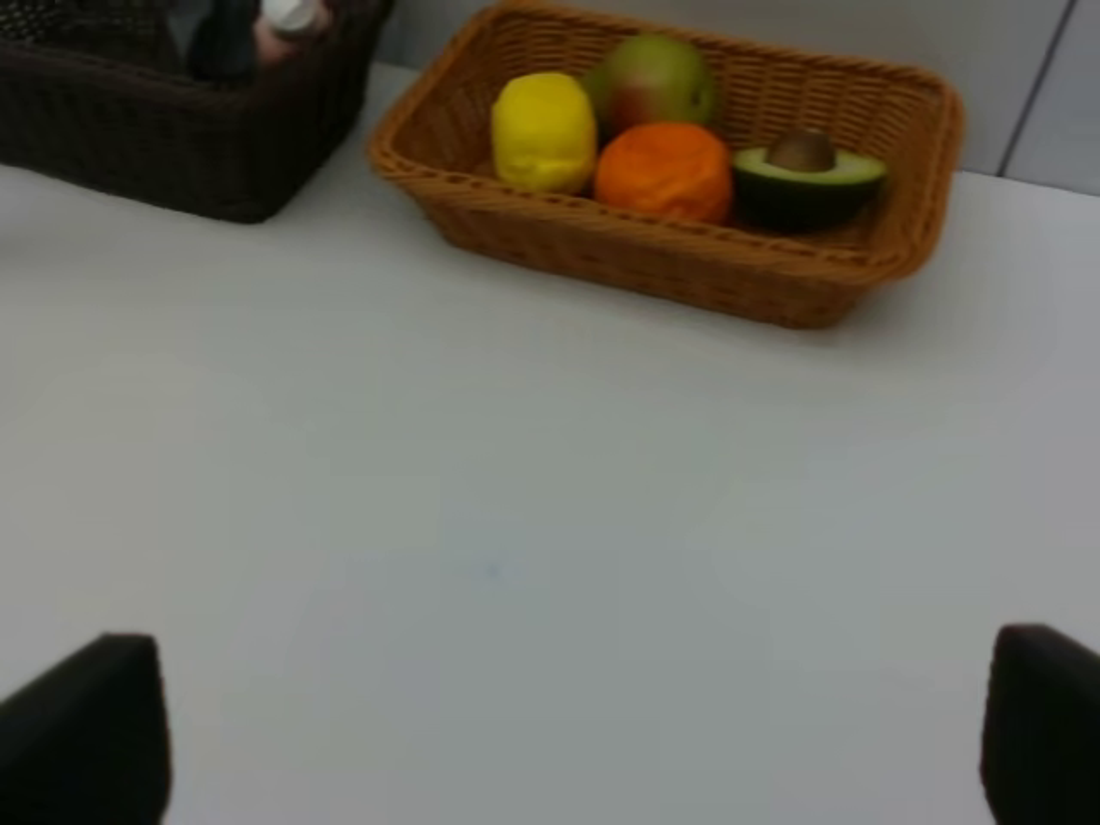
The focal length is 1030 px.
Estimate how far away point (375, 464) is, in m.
0.491
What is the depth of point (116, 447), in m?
0.499
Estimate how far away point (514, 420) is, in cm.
51.1
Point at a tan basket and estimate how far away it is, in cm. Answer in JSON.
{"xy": [688, 274], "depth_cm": 53.3}
